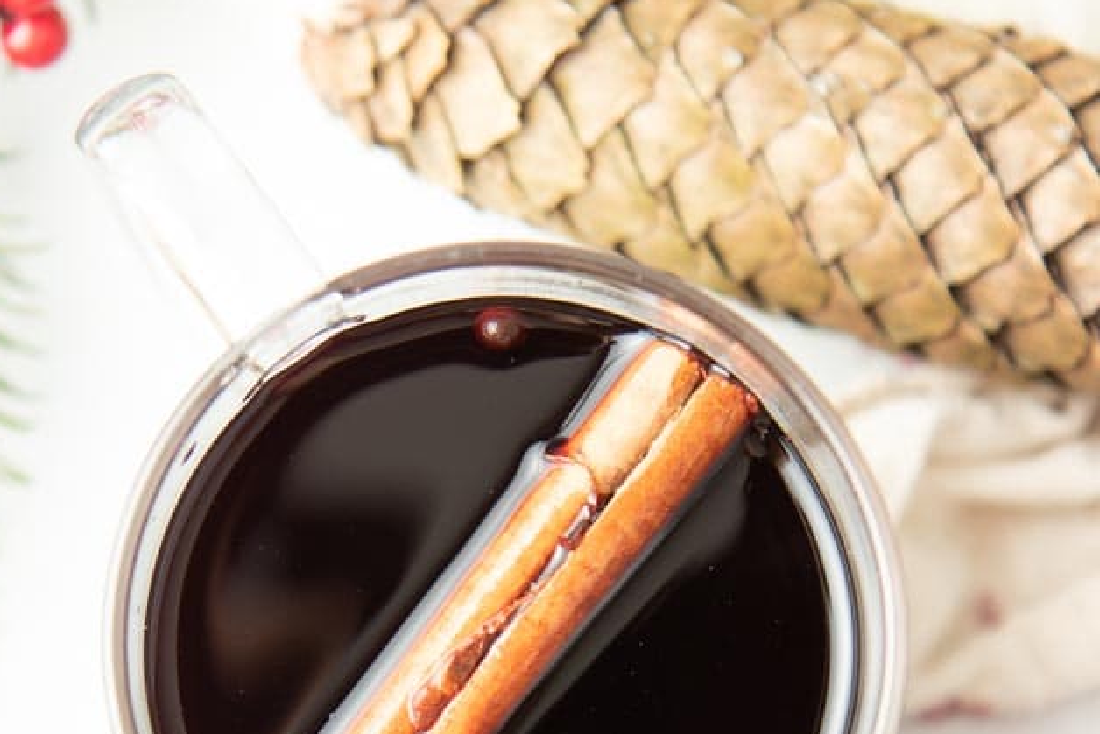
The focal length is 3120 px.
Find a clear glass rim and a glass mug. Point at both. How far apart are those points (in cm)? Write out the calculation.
Clear glass rim: at (654, 310), depth ~ 33.3 cm
Glass mug: at (482, 615), depth ~ 33.2 cm
Gap across the image ~ 3.7 cm
Depth gap = 33.3 - 33.2 = 0.1 cm
Distance = sqrt(gap across the image**2 + depth gap**2) = sqrt(3.7**2 + 0.1**2) = 3.7 cm
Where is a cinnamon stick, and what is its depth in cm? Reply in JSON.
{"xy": [491, 635], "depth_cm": 33.2}
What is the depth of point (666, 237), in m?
0.356
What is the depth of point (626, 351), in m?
0.334
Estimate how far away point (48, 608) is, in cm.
38.8
